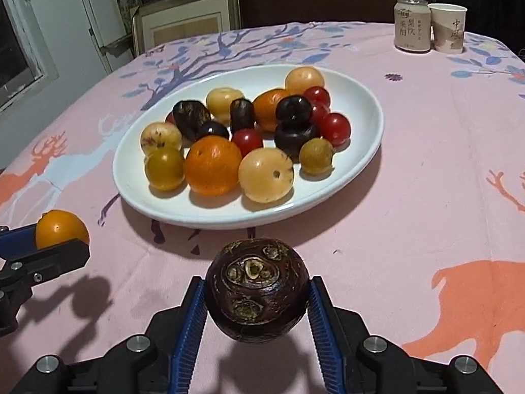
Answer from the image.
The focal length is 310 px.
### How far into the scene is the can, counting from the camera? Measure in cm.
41 centimeters.

### How broad is the dark brown fruit? Measure in cm.
4 centimeters.

